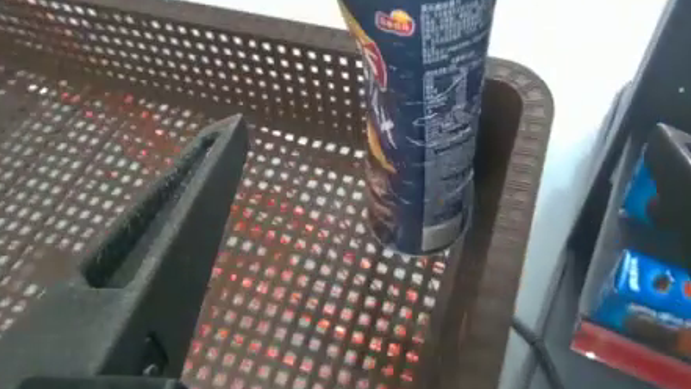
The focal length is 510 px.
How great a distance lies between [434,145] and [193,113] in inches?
9.56

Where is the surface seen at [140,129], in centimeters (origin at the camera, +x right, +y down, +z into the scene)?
(-15.4, -5.0, 41.5)

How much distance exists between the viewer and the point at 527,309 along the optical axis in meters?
0.93

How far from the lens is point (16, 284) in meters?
0.36

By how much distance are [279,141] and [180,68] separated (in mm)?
90

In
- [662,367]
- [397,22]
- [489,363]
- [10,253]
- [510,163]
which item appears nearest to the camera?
[397,22]

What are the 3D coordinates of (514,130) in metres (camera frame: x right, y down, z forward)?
(0.103, -0.038, 0.300)

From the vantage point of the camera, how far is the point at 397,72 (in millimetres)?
200

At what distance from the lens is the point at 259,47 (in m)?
0.35

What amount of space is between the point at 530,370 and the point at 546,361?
1.49 inches

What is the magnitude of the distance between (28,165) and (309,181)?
0.21 metres

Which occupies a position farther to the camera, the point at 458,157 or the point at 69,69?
the point at 69,69

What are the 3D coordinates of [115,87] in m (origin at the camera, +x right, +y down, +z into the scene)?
(-0.181, -0.086, 0.433)

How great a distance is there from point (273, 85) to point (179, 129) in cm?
8.8

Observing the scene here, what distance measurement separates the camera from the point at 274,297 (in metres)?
0.34

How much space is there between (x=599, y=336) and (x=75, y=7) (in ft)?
1.89

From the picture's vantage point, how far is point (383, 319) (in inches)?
12.83

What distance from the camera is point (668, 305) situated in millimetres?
463

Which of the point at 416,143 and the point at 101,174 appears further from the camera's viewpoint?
the point at 101,174

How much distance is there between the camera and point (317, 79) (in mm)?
347

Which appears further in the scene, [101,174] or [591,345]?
[591,345]

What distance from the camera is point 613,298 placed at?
49.8 cm

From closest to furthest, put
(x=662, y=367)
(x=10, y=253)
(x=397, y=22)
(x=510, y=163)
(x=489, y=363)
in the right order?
1. (x=397, y=22)
2. (x=489, y=363)
3. (x=510, y=163)
4. (x=10, y=253)
5. (x=662, y=367)
